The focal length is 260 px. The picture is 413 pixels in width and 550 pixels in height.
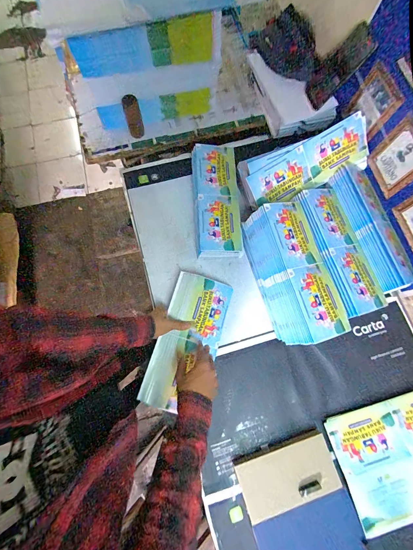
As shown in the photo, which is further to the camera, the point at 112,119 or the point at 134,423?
the point at 112,119

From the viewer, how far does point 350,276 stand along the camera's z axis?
1.890 ft

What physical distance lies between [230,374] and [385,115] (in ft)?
2.357

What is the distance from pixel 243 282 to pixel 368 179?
423 mm

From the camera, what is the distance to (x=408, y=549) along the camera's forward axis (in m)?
0.587

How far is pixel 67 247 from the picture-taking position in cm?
158.0

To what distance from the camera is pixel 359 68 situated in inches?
24.55

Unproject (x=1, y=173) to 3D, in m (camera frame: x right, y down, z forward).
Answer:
(-1.323, -0.654, 1.643)

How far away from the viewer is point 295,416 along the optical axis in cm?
60.5

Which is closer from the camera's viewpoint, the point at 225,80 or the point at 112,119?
the point at 112,119

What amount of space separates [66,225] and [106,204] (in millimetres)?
295

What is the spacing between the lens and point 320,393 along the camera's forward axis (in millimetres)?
621

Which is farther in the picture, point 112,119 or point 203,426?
point 112,119

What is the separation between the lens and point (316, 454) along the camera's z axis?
557 millimetres

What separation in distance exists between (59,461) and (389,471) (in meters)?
0.650

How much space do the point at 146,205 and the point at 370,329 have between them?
67.5 cm

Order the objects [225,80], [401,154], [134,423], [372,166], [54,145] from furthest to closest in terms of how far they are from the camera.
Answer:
[54,145]
[225,80]
[372,166]
[401,154]
[134,423]

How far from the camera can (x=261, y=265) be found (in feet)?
2.066

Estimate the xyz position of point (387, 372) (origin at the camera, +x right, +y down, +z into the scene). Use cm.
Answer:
(43.7, 23.6, 63.3)

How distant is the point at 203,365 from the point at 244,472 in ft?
0.884

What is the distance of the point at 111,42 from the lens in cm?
53.9

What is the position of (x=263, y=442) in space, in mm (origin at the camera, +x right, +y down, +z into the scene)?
(129, 380, 593)

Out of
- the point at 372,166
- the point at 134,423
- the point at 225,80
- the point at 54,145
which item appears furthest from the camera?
the point at 54,145
